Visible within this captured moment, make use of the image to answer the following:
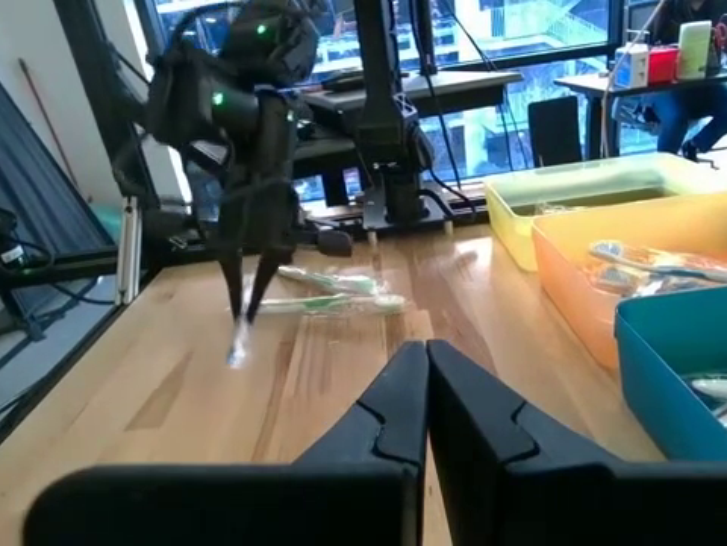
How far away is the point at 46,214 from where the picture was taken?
2.73 meters

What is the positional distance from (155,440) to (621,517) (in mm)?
401

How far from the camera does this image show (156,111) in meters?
0.37

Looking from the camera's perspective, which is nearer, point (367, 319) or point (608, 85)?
point (367, 319)

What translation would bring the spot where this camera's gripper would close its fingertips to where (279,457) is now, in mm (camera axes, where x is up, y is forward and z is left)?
(-109, 233, 73)

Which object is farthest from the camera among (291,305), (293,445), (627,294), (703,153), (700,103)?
(703,153)

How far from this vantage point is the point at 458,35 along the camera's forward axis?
324.0 centimetres

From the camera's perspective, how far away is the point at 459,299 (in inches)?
19.80

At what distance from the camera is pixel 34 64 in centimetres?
297.1

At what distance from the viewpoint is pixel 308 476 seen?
1.36 inches

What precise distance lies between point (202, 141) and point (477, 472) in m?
0.37

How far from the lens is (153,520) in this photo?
0.117 ft

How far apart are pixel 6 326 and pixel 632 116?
3.77m

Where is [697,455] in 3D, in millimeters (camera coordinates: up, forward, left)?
(-96, 248, -175)

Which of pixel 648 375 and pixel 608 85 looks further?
pixel 608 85

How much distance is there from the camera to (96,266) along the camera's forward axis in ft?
2.40

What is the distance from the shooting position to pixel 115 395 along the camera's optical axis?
44.2 centimetres

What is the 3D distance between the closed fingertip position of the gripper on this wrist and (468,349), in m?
0.33

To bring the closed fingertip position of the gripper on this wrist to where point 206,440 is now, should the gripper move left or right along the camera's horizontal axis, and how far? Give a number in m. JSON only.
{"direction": "left", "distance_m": 0.131}

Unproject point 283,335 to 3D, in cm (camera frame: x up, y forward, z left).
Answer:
(-6.2, 49.0, 7.8)

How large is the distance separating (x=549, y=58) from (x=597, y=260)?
331.5 cm

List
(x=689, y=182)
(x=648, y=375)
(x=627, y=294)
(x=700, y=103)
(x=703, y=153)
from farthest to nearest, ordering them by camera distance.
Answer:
1. (x=703, y=153)
2. (x=700, y=103)
3. (x=689, y=182)
4. (x=627, y=294)
5. (x=648, y=375)

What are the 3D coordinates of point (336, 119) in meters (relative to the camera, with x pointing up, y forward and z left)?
(0.336, 1.077, 0.056)

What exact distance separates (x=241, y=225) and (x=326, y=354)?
0.14m

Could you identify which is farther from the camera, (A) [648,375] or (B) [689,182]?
(B) [689,182]

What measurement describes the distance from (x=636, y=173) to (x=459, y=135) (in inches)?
113.99

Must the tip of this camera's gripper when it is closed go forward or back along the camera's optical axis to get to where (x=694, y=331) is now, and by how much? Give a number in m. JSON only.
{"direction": "forward", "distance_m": 0.222}
